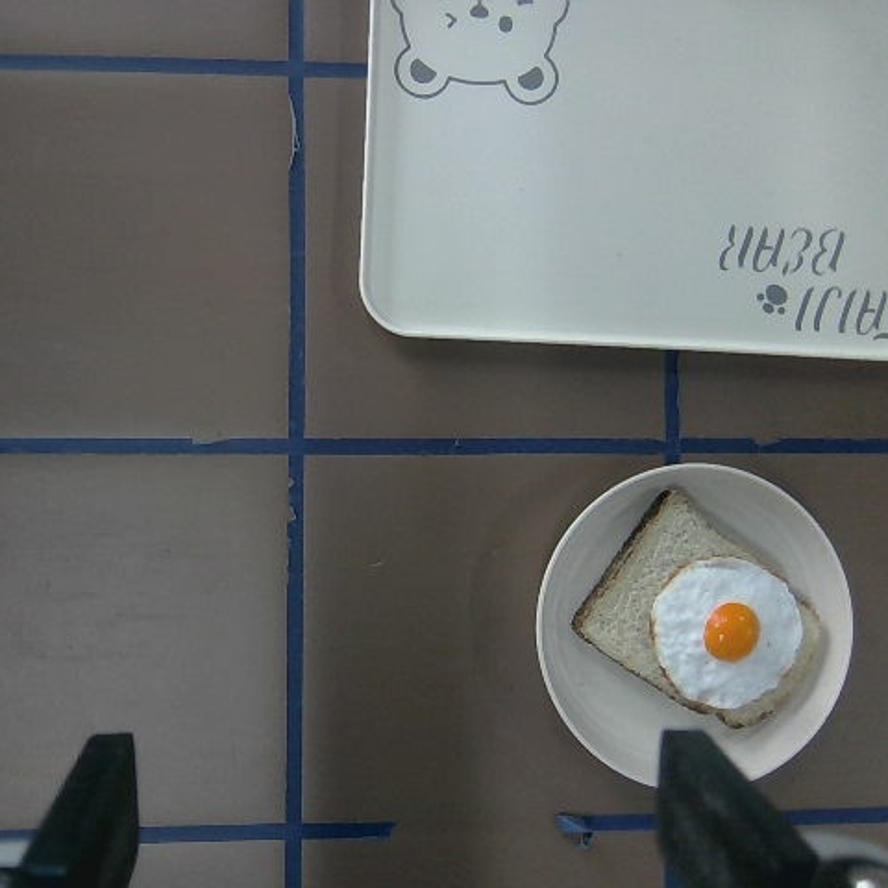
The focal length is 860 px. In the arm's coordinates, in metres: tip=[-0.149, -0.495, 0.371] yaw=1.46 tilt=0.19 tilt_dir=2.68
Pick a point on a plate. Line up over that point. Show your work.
Plate: at (611, 711)
Spot straight below the gripper: (310, 579)
Error right in the picture ≈ 0.184 m
Error up in the picture ≈ -0.084 m
Picture right, in the arm's axes = (cos(yaw), sin(yaw)) = (cos(1.46), sin(1.46)) = (0.111, 0.994)
Picture up, in the arm's axes = (-sin(yaw), cos(yaw)) = (-0.994, 0.111)
Move = error right · picture right + error up · picture up = 0.184 · (0.111, 0.994) + (-0.084) · (-0.994, 0.111) = (0.104, 0.174) m
Target = tip + move = (-0.149, -0.495) + (0.104, 0.174) = (-0.045, -0.321) m
Distance to move = √(0.104² + 0.174²) = 0.203 m
Lined up before moving (within 0.02 m)? 0.203 ≥ 0.02, so no
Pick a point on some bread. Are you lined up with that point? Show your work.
Bread: at (674, 535)
Spot straight below the gripper: (310, 579)
Error right in the picture ≈ 0.222 m
Error up in the picture ≈ 0.024 m
Picture right, in the arm's axes = (cos(yaw), sin(yaw)) = (cos(1.46), sin(1.46)) = (0.111, 0.994)
Picture up, in the arm's axes = (-sin(yaw), cos(yaw)) = (-0.994, 0.111)
Move = error right · picture right + error up · picture up = 0.222 · (0.111, 0.994) + 0.024 · (-0.994, 0.111) = (0.001, 0.223) m
Target = tip + move = (-0.149, -0.495) + (0.001, 0.223) = (-0.148, -0.272) m
Distance to move = √(0.001² + 0.223²) = 0.223 m
Lined up (within 0.02 m)? 0.223 ≥ 0.02, so no
